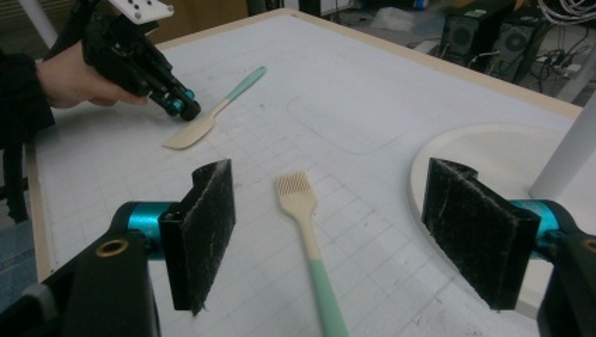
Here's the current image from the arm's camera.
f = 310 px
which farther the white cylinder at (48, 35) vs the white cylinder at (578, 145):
the white cylinder at (48, 35)
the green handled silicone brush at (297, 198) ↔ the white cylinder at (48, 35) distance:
2.18 m
